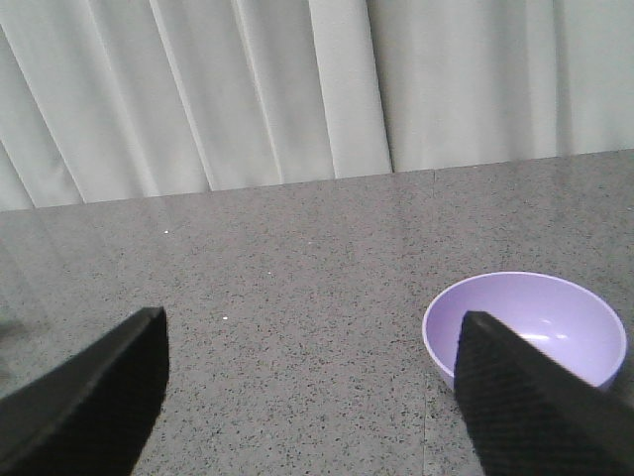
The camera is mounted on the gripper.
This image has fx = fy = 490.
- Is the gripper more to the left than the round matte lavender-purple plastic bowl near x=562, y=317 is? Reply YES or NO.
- YES
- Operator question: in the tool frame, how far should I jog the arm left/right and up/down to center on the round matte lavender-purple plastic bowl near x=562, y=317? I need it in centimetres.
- right 20.1 centimetres; down 14.4 centimetres
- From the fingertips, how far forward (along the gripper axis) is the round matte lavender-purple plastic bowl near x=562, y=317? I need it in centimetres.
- about 23.8 centimetres
